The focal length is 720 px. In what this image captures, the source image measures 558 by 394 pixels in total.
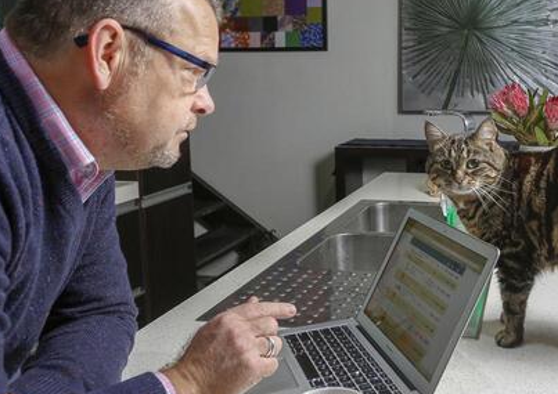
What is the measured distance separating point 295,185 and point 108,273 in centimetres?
316

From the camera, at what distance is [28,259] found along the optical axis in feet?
2.93

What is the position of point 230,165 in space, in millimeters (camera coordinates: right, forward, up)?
(-300, 4471, 196)

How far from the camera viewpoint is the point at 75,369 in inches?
42.1

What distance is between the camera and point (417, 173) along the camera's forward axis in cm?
354

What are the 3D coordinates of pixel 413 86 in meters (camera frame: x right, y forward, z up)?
(0.76, 4.06, 0.62)

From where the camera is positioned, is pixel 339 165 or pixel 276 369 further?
pixel 339 165

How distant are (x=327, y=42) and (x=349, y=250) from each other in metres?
2.24

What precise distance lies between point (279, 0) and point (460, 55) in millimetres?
1084

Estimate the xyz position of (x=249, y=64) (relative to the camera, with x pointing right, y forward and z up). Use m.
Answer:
(-0.17, 4.31, 0.79)

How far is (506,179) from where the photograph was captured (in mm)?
1394

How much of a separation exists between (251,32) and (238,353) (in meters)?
3.50

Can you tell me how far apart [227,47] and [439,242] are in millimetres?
3392

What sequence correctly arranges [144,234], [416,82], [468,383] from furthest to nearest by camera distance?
[416,82], [144,234], [468,383]

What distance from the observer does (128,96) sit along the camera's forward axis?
956 mm

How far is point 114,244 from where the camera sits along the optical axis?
128 centimetres

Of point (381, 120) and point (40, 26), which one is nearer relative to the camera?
point (40, 26)

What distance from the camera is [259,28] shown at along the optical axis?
167 inches

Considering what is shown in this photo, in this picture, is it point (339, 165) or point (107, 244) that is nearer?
point (107, 244)

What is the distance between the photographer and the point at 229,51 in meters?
4.35

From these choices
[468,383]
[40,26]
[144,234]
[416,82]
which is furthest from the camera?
[416,82]

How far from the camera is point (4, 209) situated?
81 centimetres

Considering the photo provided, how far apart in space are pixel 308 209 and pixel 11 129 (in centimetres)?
356
